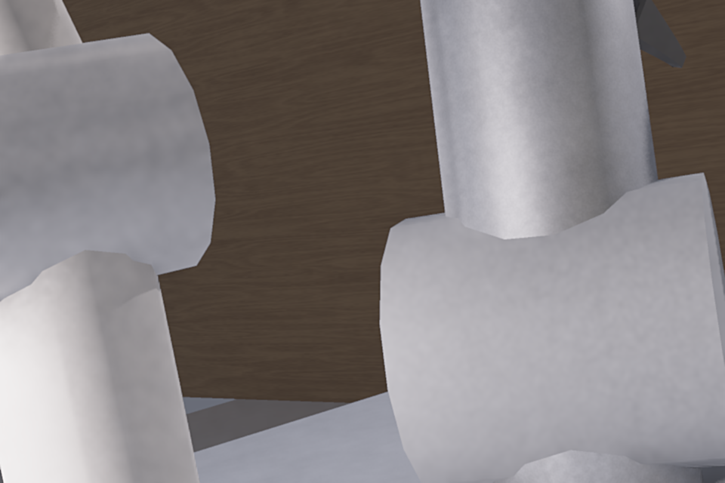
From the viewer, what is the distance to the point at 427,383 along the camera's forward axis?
17.44 inches

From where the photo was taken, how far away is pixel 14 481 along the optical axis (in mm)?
286

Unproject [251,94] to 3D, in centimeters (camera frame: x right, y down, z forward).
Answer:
(-40.5, -53.4, 488.6)

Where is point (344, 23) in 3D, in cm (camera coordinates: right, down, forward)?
(-6.0, -73.1, 451.0)

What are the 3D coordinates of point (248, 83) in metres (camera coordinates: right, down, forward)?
(-0.416, -0.575, 4.885)

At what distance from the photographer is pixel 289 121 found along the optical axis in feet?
15.688

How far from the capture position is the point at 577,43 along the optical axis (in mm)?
455

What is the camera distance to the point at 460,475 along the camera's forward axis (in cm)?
46.2

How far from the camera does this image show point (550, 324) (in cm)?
43.1

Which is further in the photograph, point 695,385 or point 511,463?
point 511,463

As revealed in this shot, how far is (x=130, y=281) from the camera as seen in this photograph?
28.4 centimetres

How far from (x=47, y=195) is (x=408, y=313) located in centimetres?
19.9

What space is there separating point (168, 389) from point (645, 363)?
0.606ft

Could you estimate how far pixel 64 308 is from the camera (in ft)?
0.906

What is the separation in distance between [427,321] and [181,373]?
5142mm

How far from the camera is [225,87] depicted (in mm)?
4971

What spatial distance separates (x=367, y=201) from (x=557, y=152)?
163.76 inches

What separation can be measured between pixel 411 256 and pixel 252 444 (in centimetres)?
37.8

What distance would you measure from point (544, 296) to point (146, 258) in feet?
0.591
